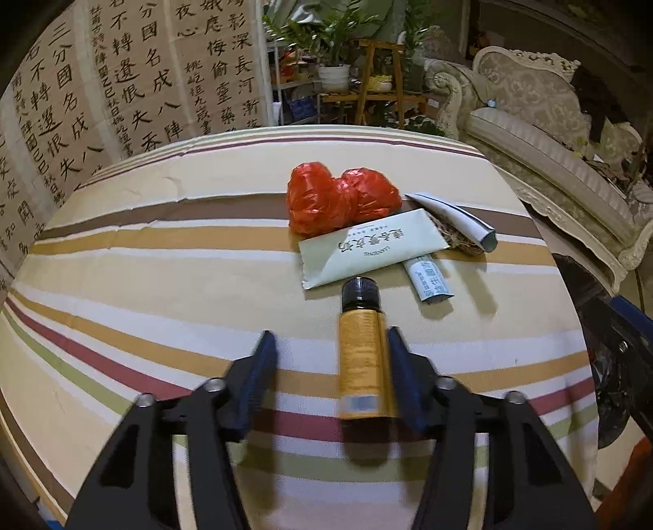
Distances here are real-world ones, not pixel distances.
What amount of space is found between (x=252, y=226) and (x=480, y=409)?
175 millimetres

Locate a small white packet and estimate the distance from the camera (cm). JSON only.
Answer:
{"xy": [429, 279], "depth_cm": 13.3}

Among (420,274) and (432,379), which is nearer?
(432,379)

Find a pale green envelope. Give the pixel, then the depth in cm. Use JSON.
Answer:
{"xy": [372, 249], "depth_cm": 14.1}

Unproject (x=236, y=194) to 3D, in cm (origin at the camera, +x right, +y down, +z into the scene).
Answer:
(-8.2, -7.0, 20.2)

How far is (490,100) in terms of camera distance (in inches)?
45.79

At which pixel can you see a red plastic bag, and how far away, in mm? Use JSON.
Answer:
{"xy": [339, 198], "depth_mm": 142}

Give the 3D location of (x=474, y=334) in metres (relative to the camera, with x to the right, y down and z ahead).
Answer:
(0.080, 0.034, 0.120)

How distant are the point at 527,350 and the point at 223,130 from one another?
1.03 m

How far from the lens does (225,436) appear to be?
0.06 meters

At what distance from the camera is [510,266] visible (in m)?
0.15

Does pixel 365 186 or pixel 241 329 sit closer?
pixel 241 329

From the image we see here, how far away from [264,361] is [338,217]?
0.09 m

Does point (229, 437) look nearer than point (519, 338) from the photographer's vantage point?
Yes

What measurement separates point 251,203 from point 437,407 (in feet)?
0.62

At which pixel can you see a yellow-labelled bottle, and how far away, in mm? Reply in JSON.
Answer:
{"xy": [361, 351], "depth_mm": 102}

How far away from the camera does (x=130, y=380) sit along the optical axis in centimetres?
10.4

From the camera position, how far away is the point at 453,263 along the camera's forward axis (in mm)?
151

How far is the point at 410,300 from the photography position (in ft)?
0.45

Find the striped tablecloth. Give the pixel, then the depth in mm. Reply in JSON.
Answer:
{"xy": [163, 261], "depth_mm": 158}

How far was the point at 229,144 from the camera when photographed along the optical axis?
281mm

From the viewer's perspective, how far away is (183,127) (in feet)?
2.13
